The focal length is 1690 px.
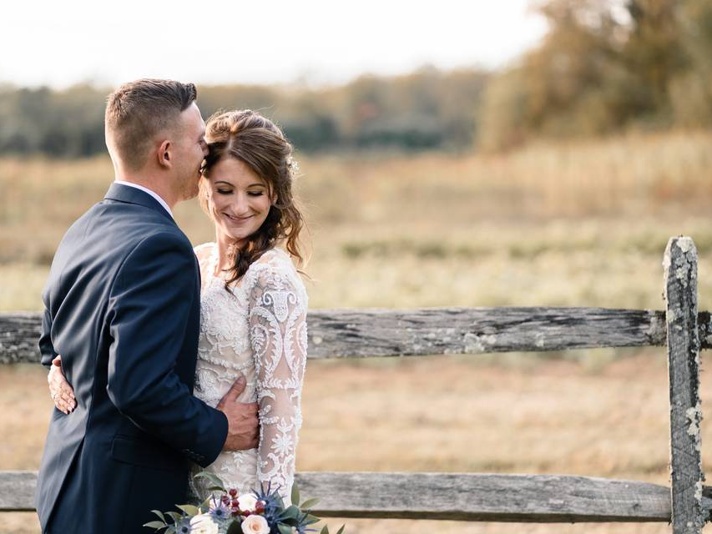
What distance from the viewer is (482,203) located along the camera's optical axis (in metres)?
57.5

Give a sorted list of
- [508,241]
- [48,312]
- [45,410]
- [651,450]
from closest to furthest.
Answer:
[48,312] < [651,450] < [45,410] < [508,241]

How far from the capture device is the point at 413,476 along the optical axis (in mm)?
8265

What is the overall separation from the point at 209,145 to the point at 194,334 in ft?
2.99

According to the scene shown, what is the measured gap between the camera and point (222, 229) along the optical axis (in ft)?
20.1

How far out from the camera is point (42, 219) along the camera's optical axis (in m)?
50.0

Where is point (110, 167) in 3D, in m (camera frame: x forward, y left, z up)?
(56.50, 8.21, 3.34)

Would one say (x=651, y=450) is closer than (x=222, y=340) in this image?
No

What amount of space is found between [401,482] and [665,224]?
128 ft

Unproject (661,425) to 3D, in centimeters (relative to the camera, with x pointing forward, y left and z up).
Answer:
(1716, -311, -161)

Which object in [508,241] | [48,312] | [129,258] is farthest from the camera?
[508,241]

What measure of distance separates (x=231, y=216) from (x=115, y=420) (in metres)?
1.03

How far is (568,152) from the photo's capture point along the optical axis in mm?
58602

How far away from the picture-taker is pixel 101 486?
5288 millimetres

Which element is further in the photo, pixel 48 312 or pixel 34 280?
pixel 34 280

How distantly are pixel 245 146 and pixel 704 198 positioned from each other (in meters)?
45.3

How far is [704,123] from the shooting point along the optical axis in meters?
63.8

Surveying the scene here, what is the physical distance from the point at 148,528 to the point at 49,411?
14.2 m

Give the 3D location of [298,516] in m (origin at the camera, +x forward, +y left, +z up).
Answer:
(4.74, 0.16, -0.70)

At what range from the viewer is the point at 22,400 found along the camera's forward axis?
2036 cm

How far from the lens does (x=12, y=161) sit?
55724 mm

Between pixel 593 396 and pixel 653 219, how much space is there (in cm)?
3027

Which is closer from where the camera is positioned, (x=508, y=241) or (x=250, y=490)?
(x=250, y=490)
